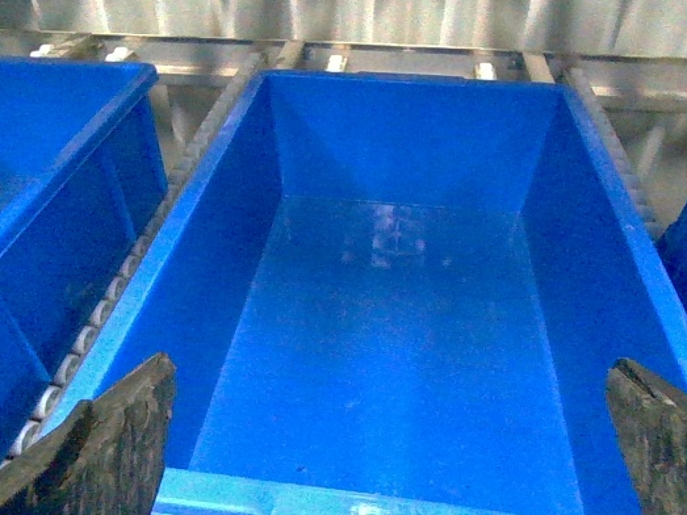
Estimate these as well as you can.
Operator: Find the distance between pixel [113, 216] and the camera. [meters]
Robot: ~0.557m
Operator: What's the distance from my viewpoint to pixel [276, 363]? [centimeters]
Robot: ~51.1cm
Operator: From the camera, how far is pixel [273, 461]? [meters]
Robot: ~0.435m
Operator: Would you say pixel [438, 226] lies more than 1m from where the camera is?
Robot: No
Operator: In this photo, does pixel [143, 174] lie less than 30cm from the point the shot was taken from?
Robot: No
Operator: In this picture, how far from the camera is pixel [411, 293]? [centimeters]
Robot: ~58.7cm
